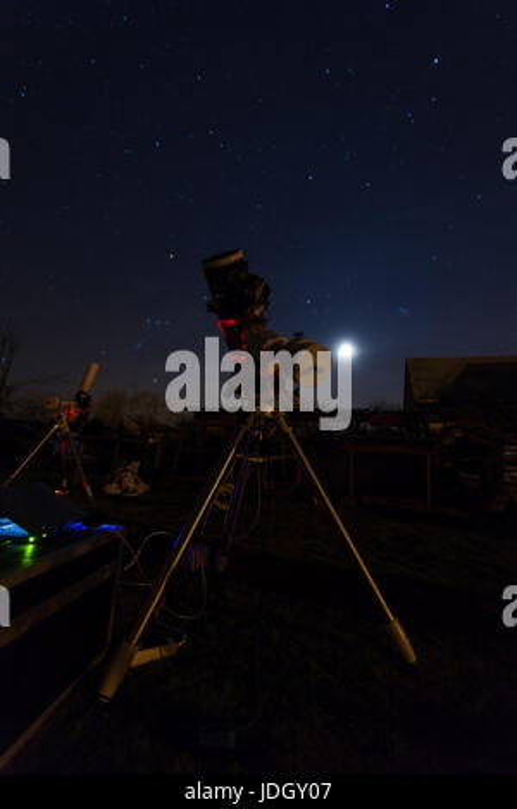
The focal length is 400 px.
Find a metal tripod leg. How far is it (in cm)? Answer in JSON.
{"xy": [168, 568], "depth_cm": 124.8}
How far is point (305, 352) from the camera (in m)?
1.50
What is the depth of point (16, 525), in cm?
120.1
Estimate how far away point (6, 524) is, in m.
1.21
